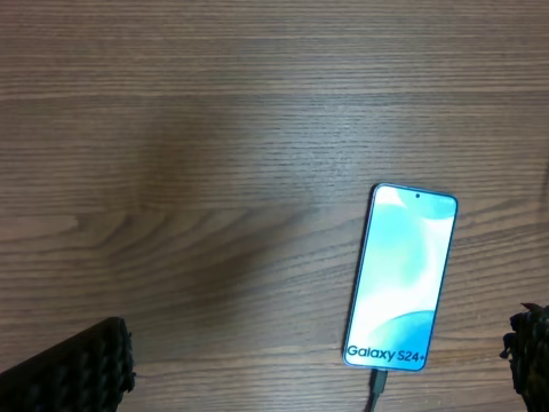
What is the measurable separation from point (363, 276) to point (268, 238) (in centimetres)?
8.5

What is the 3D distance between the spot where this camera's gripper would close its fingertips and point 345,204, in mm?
220

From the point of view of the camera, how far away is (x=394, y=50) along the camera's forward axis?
0.295m

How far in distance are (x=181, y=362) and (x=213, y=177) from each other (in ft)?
0.507

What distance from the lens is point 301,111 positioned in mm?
297

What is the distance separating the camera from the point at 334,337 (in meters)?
0.318

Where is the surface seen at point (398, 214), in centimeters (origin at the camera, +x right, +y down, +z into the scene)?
(10.3, 0.7, 30.0)

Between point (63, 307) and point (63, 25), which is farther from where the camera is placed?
point (63, 307)

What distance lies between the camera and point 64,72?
289 millimetres

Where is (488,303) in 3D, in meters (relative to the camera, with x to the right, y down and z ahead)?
(0.196, 0.089, 0.320)

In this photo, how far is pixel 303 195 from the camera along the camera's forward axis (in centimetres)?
30.4

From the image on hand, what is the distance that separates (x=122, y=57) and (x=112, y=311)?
19.7 cm

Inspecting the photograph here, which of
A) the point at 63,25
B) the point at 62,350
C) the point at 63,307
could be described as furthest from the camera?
the point at 63,307

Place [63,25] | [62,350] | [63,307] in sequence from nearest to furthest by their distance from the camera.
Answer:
1. [62,350]
2. [63,25]
3. [63,307]

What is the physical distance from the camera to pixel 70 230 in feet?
0.987

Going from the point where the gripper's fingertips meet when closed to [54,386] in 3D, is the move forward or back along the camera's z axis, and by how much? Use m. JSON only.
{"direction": "back", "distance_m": 0.025}

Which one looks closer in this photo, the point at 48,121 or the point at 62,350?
the point at 62,350

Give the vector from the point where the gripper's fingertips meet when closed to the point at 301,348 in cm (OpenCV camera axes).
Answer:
(1.5, 8.8, 22.3)

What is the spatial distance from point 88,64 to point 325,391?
326mm

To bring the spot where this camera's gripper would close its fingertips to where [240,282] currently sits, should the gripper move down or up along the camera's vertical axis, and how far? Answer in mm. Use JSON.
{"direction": "down", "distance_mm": 29}

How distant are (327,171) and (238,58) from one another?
0.367 feet

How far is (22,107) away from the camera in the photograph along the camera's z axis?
29.0 cm

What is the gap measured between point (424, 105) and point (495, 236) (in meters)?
0.133

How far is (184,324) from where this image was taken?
31.1 centimetres

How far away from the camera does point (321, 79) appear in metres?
0.295

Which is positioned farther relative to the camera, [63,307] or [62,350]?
[63,307]

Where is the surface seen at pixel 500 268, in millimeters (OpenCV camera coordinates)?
(205, 57, 317)
